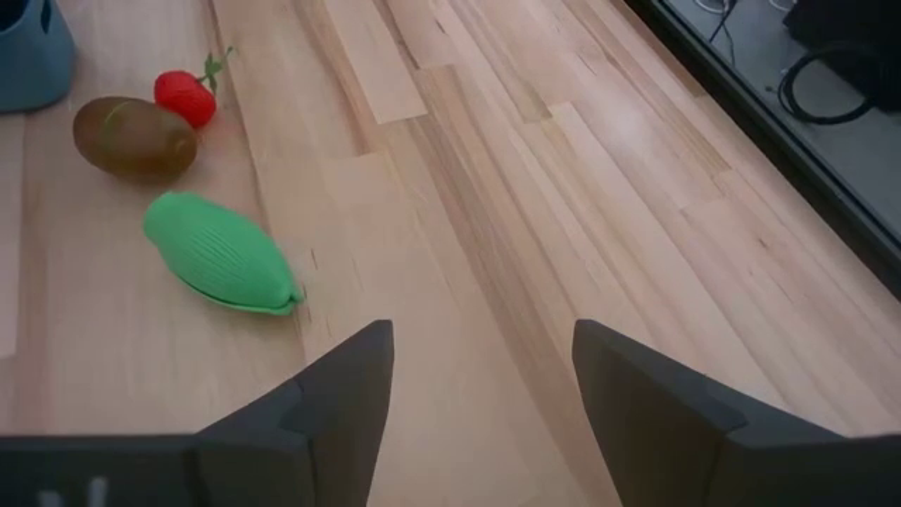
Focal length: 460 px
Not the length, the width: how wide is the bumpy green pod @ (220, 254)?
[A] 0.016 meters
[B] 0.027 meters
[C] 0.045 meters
C
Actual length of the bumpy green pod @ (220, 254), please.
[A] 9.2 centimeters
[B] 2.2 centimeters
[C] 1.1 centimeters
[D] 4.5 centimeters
A
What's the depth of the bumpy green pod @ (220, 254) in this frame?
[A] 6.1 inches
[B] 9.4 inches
B
